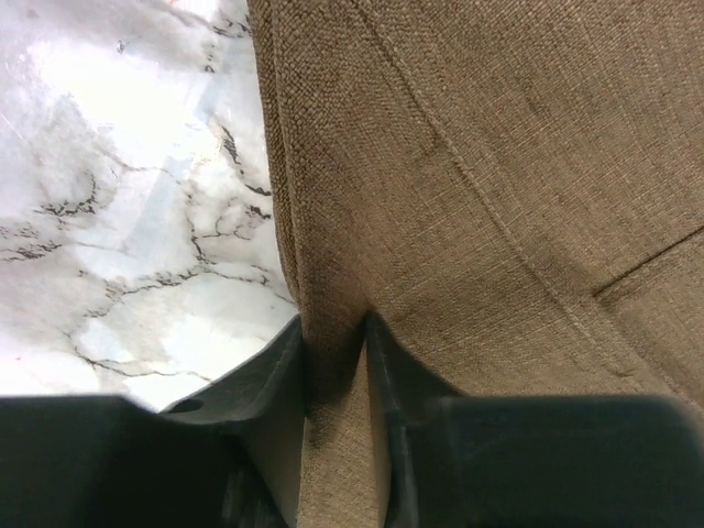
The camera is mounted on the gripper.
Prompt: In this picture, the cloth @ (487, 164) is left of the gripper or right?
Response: Right, that's it.

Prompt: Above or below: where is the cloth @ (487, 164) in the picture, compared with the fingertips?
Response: The cloth @ (487, 164) appears above the fingertips in the picture.

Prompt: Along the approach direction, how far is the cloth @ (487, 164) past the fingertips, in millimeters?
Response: That'd be 22 mm.

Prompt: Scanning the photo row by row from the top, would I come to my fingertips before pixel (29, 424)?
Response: Yes.

